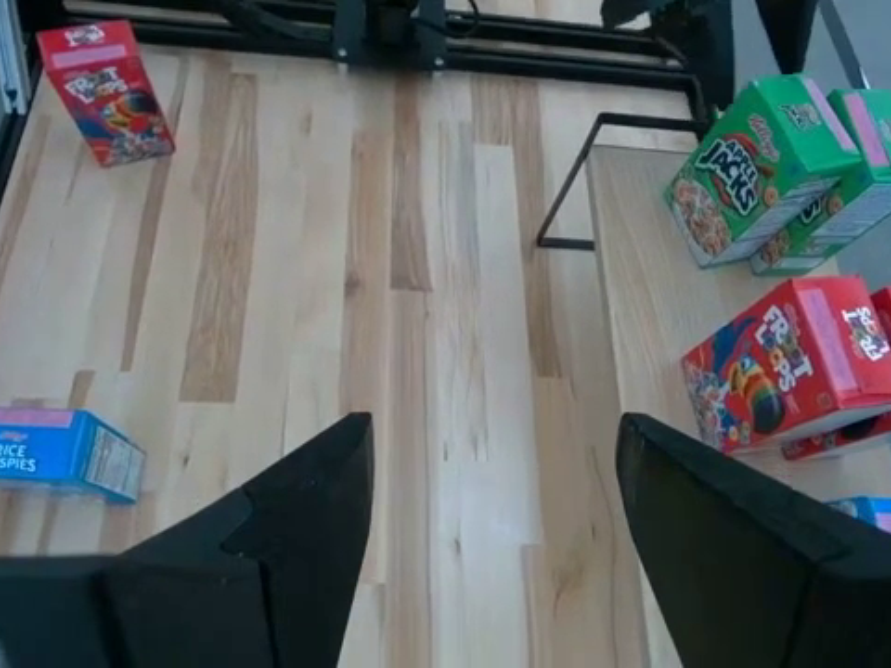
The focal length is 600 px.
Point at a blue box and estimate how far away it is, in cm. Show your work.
Location: (51, 448)
Opposite edges: (42, 485), (53, 410)
Apparent size = sqrt((53 - 42)^2 + (485 - 410)^2) = 76 px
Real size: about 4.6 cm
Depth = focal length * real size / apparent size = 600 * 4.6 / 76 = 36.3 cm
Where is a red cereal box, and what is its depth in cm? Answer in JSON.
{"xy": [793, 373], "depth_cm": 31.6}
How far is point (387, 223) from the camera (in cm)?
60.2
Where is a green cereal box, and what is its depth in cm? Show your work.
Location: (776, 151)
Opposite edges: (681, 228), (827, 104)
Apparent size = sqrt((827 - 681)^2 + (228 - 104)^2) = 192 px
Real size: about 12.4 cm
Depth = focal length * real size / apparent size = 600 * 12.4 / 192 = 38.8 cm
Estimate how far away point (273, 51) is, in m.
0.661
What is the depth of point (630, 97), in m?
0.717
